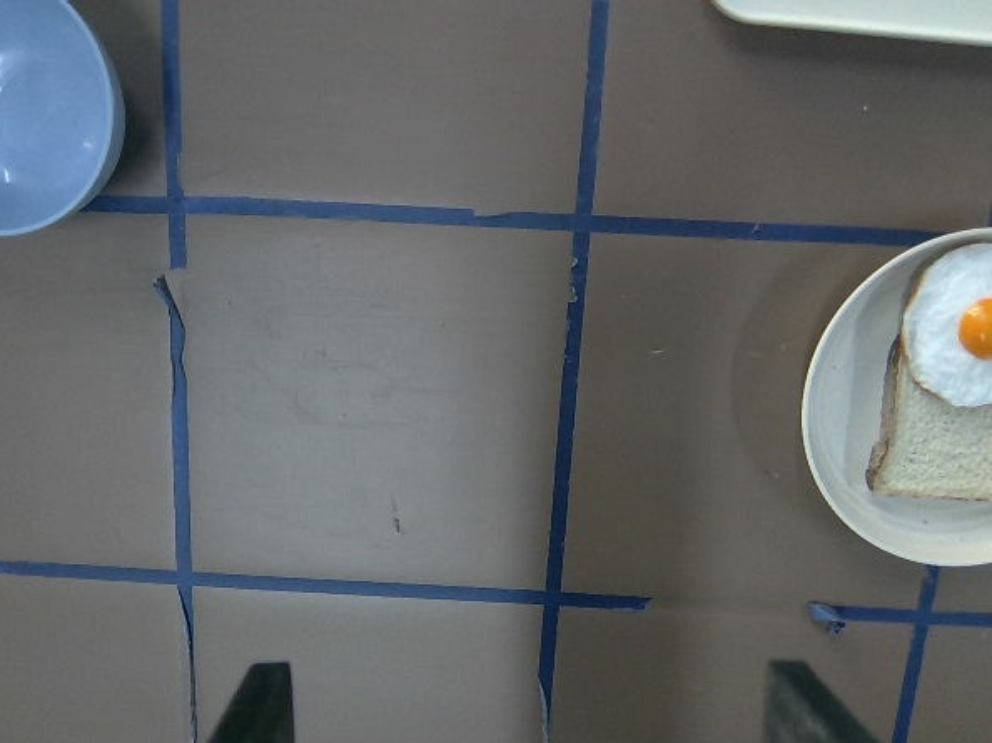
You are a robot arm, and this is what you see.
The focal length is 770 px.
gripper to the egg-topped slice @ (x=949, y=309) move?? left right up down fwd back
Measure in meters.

0.262m right, 0.081m up, 0.283m forward.

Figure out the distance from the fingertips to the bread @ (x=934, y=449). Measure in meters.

Approximately 0.404m.

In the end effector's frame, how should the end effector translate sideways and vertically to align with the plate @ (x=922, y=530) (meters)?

0.276m right, 0.056m down.

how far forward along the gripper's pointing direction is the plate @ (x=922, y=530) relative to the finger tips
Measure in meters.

Approximately 0.317m.

